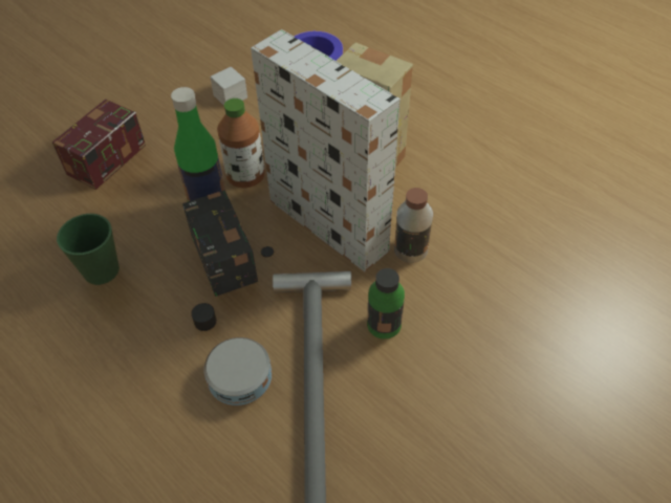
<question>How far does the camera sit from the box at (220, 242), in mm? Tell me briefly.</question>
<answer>The camera sees the box at (220, 242) at a depth of 977 millimeters.</answer>
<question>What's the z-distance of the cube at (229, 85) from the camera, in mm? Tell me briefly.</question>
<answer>In camera coordinates, the cube at (229, 85) has a depth of 1236 millimeters.</answer>
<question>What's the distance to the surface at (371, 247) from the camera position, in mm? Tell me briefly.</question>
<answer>From where the picture was taken, the surface at (371, 247) is about 1005 millimeters away.</answer>
